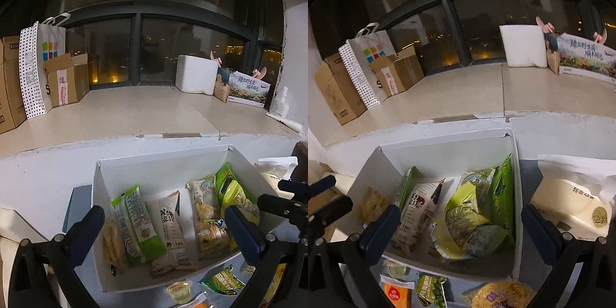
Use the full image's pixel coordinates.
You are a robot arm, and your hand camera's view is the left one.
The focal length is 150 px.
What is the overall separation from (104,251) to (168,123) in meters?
0.300

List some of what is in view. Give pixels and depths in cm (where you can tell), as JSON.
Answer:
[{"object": "white box", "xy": [168, 163], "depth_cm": 28.3}, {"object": "small jelly cup", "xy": [178, 290]}, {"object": "pale wafer-like packet", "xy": [113, 247], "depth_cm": 18.6}, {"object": "pale puff-snack packet", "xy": [206, 199], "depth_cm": 26.7}, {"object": "bright green packet", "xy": [224, 173], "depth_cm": 30.8}, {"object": "green-and-white packet", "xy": [139, 227], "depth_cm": 22.1}]

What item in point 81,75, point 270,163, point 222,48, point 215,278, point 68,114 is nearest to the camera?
point 215,278

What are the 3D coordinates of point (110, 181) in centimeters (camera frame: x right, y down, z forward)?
(-8.8, 5.4, 27.8)

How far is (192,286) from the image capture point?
0.164 meters

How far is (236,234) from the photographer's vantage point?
0.076m

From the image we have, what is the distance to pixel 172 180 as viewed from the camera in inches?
12.36

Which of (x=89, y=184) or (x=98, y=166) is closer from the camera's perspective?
(x=98, y=166)

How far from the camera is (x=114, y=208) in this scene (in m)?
0.294

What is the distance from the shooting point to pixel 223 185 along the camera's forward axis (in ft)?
0.948

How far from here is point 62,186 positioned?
33.6cm

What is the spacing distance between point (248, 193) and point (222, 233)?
104 mm

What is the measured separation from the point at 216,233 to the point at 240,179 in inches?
5.24

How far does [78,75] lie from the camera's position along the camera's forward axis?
0.484 metres

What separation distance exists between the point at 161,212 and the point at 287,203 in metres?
0.200

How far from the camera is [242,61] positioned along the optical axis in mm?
695

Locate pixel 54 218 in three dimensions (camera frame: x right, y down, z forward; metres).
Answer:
(-0.383, 0.232, 0.419)

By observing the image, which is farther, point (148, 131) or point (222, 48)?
point (222, 48)
